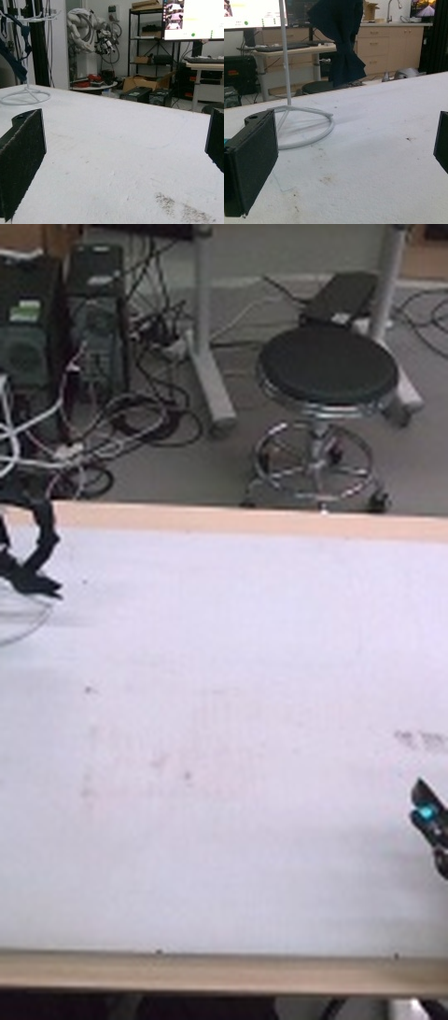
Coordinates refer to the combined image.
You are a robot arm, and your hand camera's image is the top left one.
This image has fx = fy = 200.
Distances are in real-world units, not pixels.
[request] From pixel (20, 195), how far is pixel (129, 33)?
[reply] It comes to 3.429m.
[request] From pixel (41, 107), how far is pixel (33, 160)?
[reply] It comes to 0.419m.
[request] From pixel (89, 124), how far is pixel (211, 139)?
[reply] It comes to 0.299m.
[request] What's the camera's distance to pixel (129, 33)?
[reply] The depth is 3.237m.
[request] Would pixel (41, 107) be farther from the viewpoint than pixel (197, 94)? (yes/no)
[reply] No.
[request] For pixel (89, 124) and pixel (33, 160), whose distance to the camera is larger?
[reply] Pixel (89, 124) is deeper.
